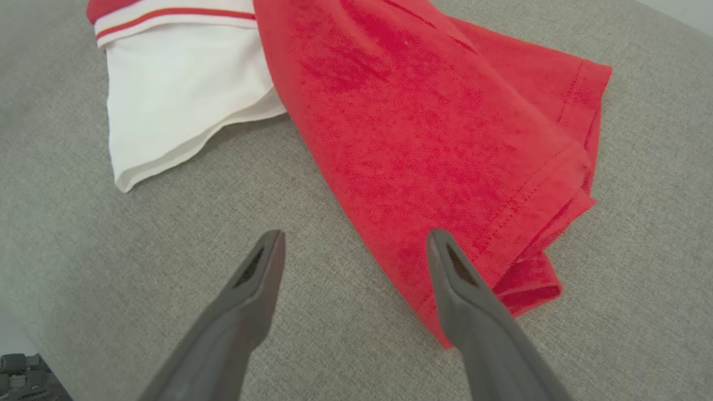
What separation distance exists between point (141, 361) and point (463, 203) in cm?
16.2

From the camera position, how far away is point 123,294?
0.173m

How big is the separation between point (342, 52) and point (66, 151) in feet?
0.569

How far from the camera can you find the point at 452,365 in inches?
5.73

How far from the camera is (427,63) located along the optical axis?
16.7 cm

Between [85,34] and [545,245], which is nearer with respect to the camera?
[545,245]

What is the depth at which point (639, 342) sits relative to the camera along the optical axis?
14.5cm

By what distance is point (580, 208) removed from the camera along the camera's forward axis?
0.137 meters

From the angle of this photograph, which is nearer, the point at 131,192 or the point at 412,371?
the point at 412,371

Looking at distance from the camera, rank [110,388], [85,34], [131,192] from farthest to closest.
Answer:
[85,34] > [131,192] > [110,388]

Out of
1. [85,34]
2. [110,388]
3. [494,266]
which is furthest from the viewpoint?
[85,34]

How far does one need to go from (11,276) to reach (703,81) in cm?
43.8

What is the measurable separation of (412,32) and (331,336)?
0.145m

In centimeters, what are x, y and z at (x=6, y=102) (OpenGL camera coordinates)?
(-23.1, 6.5, -22.9)

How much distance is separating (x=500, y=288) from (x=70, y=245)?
8.41 inches

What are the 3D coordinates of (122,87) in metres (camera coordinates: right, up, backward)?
(-0.140, 0.068, -0.213)

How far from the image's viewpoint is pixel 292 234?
6.79 inches

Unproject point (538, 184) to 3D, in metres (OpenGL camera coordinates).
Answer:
(0.075, 0.007, -0.142)

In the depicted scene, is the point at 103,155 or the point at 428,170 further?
the point at 103,155

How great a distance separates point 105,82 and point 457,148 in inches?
8.59

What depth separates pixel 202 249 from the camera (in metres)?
0.175

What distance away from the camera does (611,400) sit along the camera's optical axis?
0.137 m

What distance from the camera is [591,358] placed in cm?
14.3
